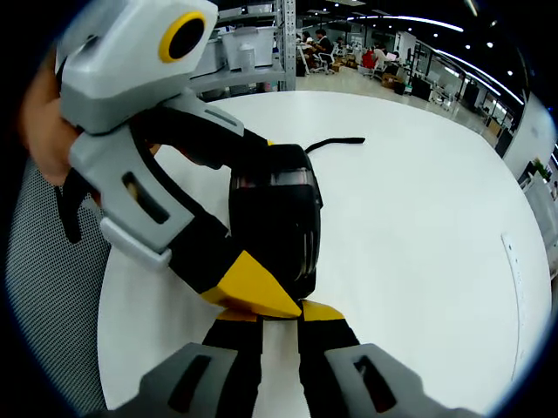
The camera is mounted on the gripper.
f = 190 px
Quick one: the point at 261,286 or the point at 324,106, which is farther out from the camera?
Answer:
the point at 324,106
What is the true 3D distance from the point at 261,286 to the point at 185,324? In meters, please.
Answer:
roughly 0.096 m
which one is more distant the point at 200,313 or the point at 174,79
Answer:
the point at 200,313
